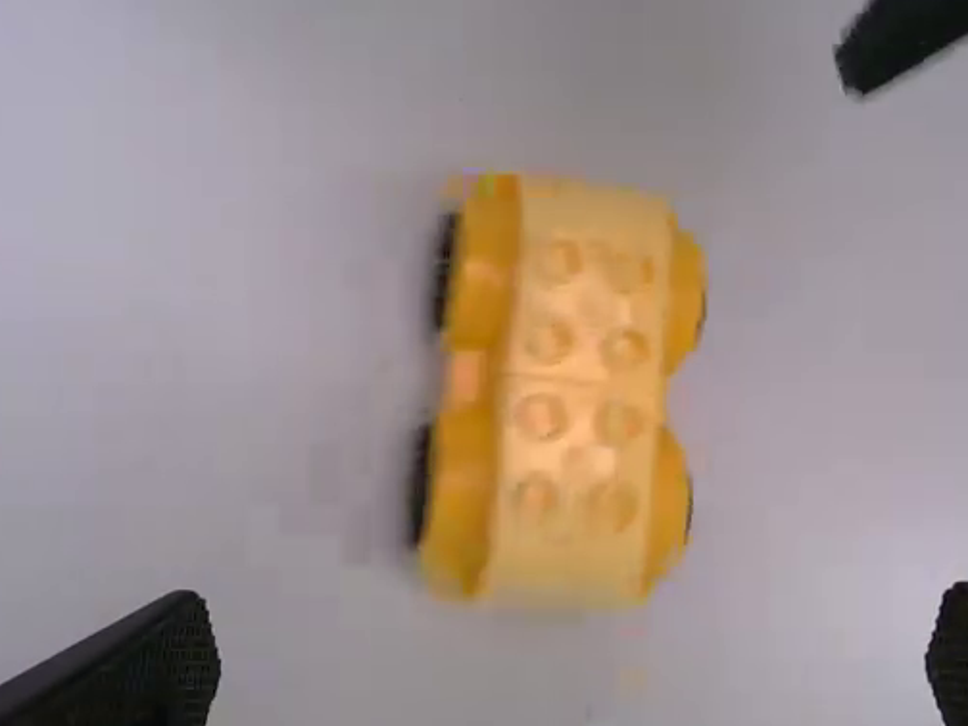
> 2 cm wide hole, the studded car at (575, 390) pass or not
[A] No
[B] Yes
[A]
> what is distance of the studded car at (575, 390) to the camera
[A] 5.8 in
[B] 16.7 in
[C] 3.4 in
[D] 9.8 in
[A]
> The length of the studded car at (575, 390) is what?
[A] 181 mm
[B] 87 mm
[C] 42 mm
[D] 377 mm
[B]
